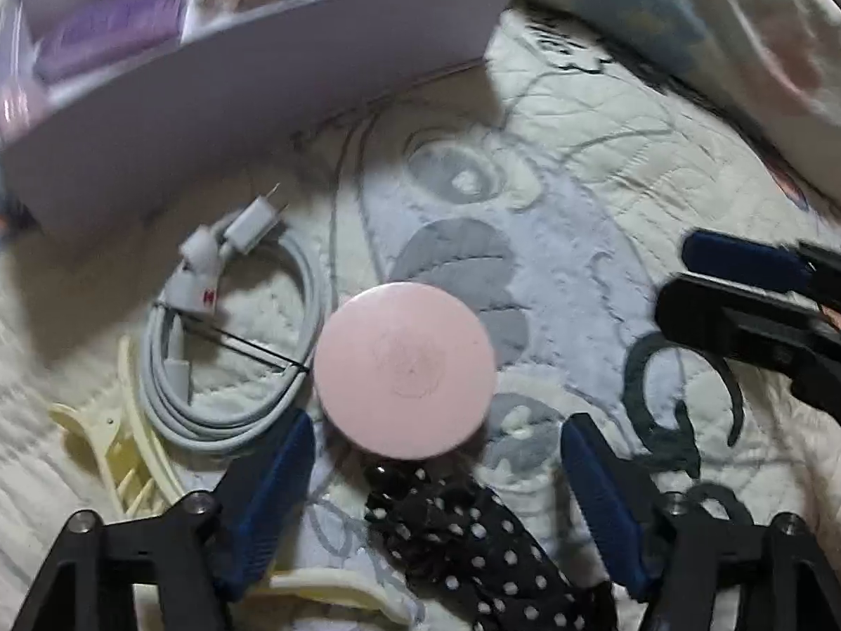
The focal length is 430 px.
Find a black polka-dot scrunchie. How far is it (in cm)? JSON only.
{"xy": [452, 536], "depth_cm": 9.0}
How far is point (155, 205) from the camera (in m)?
0.128
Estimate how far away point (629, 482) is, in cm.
7.9
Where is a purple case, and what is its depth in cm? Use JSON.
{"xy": [116, 28], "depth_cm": 14.2}
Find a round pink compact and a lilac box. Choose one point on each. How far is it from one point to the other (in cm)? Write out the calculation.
Round pink compact: at (405, 365), depth ≈ 11.3 cm
Lilac box: at (97, 149), depth ≈ 9.3 cm
Gap across the image ≈ 11.1 cm
Depth gap = 11.3 - 9.3 = 2.0 cm
Straight-line distance = √(gap across the image² + depth gap²) = √(11.1² + 2.0²) = 11.3 cm
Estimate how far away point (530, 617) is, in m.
0.083
